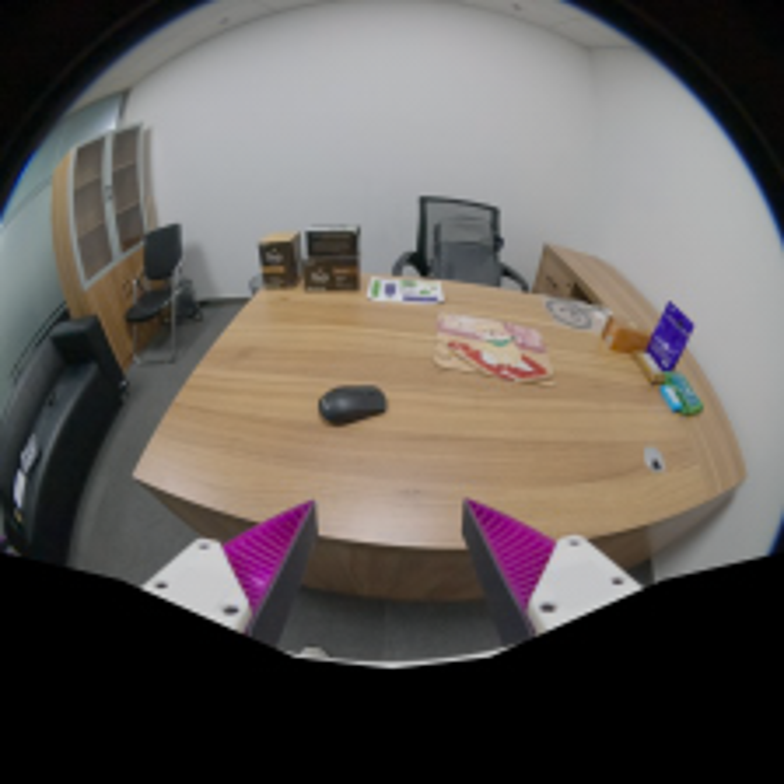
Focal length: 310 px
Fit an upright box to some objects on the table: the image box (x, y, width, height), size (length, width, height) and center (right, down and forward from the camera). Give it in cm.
1. black computer mouse: [318, 385, 67, 39], [10.3, 4.9, 3.0], [-6.1, 2.1, 47.6] cm

